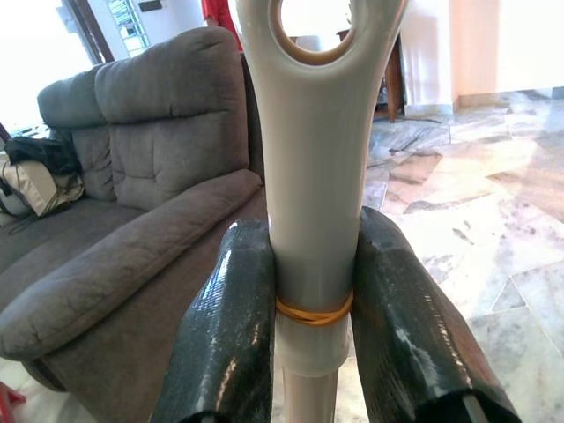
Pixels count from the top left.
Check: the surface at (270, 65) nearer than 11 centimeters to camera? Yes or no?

Yes.

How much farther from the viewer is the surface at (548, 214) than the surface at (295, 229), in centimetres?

119.0

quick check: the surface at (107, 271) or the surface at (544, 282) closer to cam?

surface at (107, 271)

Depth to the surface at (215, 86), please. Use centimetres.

91.1

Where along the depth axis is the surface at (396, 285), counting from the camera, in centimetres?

6.3

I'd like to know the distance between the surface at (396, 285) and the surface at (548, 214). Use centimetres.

151.9

